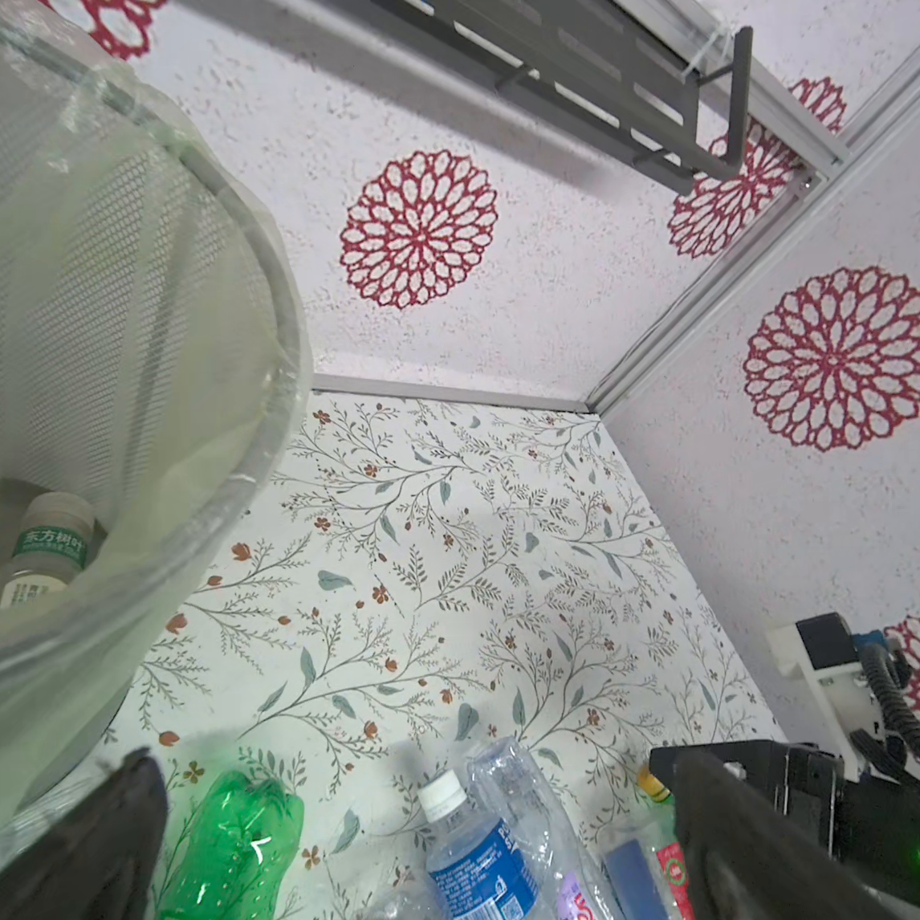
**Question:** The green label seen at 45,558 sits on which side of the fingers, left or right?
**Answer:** Left.

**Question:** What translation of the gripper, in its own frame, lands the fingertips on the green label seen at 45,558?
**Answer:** Left: 240 mm, down: 104 mm, forward: 214 mm.

